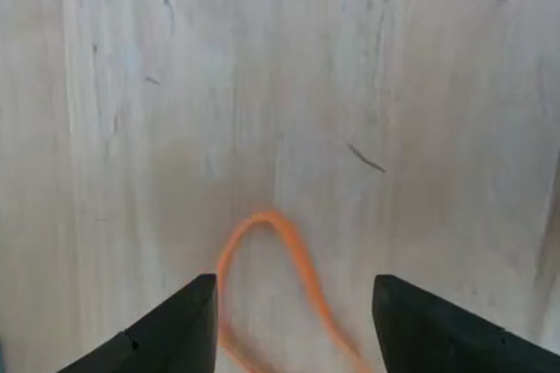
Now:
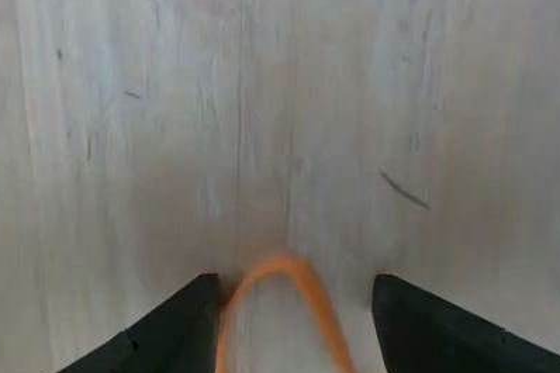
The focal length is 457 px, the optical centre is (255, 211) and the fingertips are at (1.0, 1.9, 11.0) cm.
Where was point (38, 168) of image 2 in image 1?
[75, 141]
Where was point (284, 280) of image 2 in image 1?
[272, 232]
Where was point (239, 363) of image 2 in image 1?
[234, 305]
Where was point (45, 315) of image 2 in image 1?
[75, 263]
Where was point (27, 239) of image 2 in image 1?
[63, 200]
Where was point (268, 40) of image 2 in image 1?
[257, 39]
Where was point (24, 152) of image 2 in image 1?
[64, 128]
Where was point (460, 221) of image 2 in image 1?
[411, 184]
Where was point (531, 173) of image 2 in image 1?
[465, 146]
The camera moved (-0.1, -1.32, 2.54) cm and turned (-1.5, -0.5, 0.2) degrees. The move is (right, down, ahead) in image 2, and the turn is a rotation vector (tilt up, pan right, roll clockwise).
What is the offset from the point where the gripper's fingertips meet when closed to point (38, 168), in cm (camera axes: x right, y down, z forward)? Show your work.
Match in image 1: (75, 141)
Lens distortion: small
Corrected for the turn = (75, 141) rotated by (1.5, 0.5, -0.2) degrees = (79, 130)
Disparity in x = 79 − 38 = 41 px
Pixels from centre = 79 − 255 = -176 px
Depth = (focal length × move right − pixels from centre × move ahead) / disparity = (457 × (-0.1) − (-176) × 2.54) / 41 = (-45.7 − (-447.04)) / 41 = 401.34 / 41 = 9.8 cm
Right of the camera = (x − centre x) × depth / focal length = (38 − 255) × 9.8 / 457 = -4.7 cm
Down from the camera = (y − centre y) × depth / focal length = (168 − 211) × 9.8 / 457 = -0.9 cm
Offset = (right, down, depth) − fingertips = (-4.7, -0.9, 9.8) − (1.0, 1.9, 11.0) = (-5.7, -2.8, -1.2) cm
If I closed now, would that point be between the fingertips? no
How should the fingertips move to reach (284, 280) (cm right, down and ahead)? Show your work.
Match in image 1: (272, 232)
Lens distortion: small
Corrected for the turn = (272, 232) rotated by (1.5, 0.5, -0.2) degrees = (276, 220)
Disparity in y = 220 − 280 = -60 px
Pixels from centre = 220 − 211 = 9 px
Depth = (focal length × move down − pixels from centre × move ahead) / disparity = (457 × (-1.32) − 9 × 2.54) / (-60) = (-603.24 − 22.86) / (-60) = -626.1 / (-60) = 10.4 cm
Right of the camera = (x − centre x) × depth / focal length = (284 − 255) × 10.4 / 457 = 0.7 cm
Down from the camera = (y − centre y) × depth / focal length = (280 − 211) × 10.4 / 457 = 1.6 cm
Offset = (right, down, depth) − fingertips = (0.7, 1.6, 10.4) − (1.0, 1.9, 11.0) = (-0.3, -0.3, -0.6) cm
If I closed now, would that point be between the fingertips? yes
